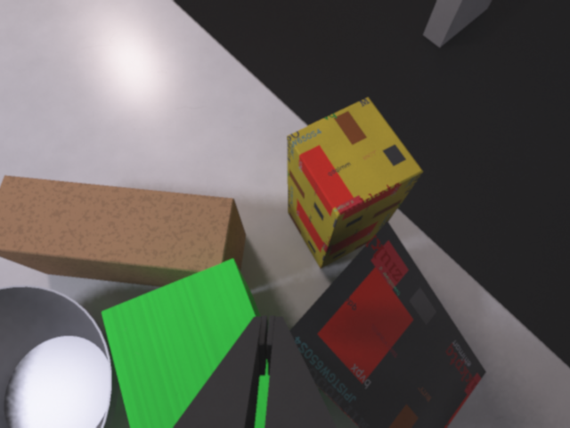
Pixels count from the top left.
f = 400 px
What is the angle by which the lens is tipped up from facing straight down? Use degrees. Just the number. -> 21
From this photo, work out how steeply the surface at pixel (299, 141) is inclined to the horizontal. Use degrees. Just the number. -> 1
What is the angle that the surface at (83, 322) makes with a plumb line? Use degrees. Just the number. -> 25
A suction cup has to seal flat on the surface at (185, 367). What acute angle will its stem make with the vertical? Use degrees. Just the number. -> 0
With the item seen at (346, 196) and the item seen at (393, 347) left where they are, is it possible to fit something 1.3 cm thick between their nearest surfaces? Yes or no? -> no
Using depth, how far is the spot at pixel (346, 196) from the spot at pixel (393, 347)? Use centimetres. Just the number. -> 9.7
